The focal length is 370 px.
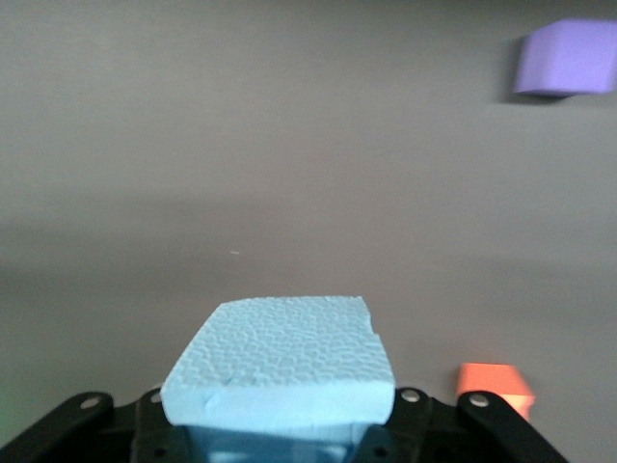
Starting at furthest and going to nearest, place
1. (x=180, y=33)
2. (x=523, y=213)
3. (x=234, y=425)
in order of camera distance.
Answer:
(x=523, y=213), (x=180, y=33), (x=234, y=425)

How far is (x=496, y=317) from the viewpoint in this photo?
0.490 metres

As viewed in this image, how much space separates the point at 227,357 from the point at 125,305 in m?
0.496

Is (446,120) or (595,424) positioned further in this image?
(595,424)

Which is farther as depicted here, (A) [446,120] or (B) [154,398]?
(A) [446,120]

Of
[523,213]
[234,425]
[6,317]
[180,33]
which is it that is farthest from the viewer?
[6,317]

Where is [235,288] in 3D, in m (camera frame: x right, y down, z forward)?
(-0.103, 0.076, 0.510)

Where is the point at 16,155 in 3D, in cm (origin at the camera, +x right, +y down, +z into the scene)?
(-38.1, -10.0, 47.9)

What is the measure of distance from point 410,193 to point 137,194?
13.63 inches

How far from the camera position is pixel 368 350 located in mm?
105

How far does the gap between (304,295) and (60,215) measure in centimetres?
34.7

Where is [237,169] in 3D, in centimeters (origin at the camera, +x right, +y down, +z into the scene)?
(-9.0, -7.9, 46.1)

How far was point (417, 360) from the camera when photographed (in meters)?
0.520

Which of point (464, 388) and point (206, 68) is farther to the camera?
point (464, 388)

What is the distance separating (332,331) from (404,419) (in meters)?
0.032

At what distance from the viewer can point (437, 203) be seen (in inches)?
17.80

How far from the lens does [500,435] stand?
0.093 meters

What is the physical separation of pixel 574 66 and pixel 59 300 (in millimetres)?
691

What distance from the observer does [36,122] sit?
46.3cm

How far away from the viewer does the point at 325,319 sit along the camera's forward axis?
123 mm

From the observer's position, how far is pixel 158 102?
1.456 feet

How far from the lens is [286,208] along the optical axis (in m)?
0.470

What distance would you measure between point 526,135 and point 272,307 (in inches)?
16.11
